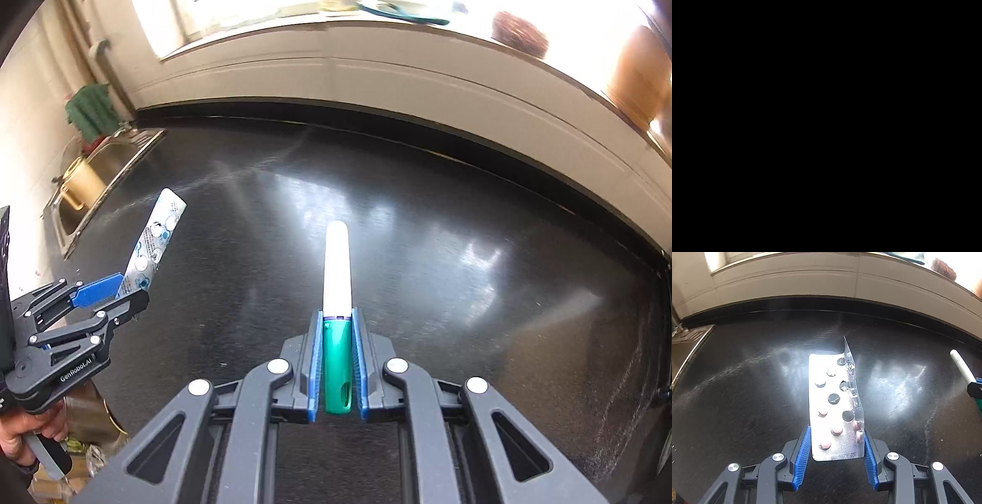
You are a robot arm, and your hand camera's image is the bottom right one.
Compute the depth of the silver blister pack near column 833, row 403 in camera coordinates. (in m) 0.128 m, roughly.
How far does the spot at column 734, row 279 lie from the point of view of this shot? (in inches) It's 13.0 in away.
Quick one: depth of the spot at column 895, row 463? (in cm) That's 6.5 cm.
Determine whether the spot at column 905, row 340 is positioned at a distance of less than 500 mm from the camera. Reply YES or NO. YES
